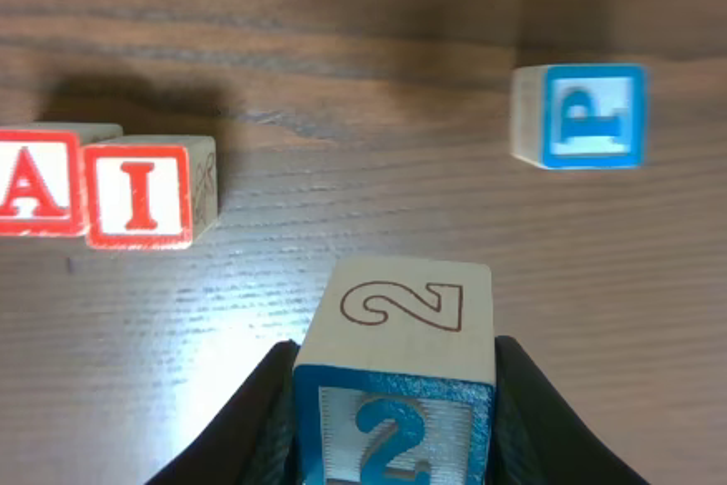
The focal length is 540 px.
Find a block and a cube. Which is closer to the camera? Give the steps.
Block: pixel (394, 371), depth ≈ 7.6 cm
Cube: pixel (25, 158), depth ≈ 14.9 cm
Comparison: 7.6 < 14.9
Answer: block
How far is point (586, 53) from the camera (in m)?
0.182
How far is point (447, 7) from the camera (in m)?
0.177
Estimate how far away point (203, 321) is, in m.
0.191
